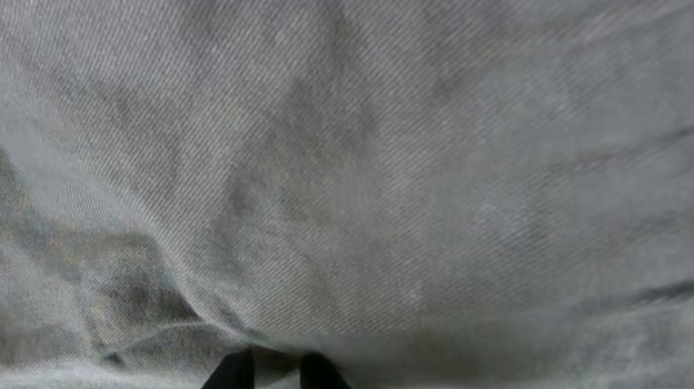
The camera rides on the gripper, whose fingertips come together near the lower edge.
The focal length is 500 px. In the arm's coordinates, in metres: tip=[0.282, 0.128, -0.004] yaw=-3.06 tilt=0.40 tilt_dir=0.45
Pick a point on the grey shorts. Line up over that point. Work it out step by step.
Grey shorts: at (297, 151)
Spot straight below the gripper: (282, 364)
Gap right in the picture ≈ 0.001 m
Gap up in the picture ≈ 0.045 m
Picture right, in the arm's axes = (cos(yaw), sin(yaw)) = (cos(-3.06), sin(-3.06)) = (-0.997, -0.082)
Picture up, in the arm's axes = (-sin(yaw), cos(yaw)) = (0.082, -0.997)
Move = gap right × picture right + gap up × picture up = 0.001 × (-0.997, -0.082) + 0.045 × (0.082, -0.997) = (0.003, -0.045) m
Goal = tip + move = (0.282, 0.128) + (0.003, -0.045) = (0.285, 0.083) m
Distance to move = √(0.003² + (-0.045)²) = 0.045 m
Lined up before the move (within 0.02 m)? 0.045 ≥ 0.02, so no
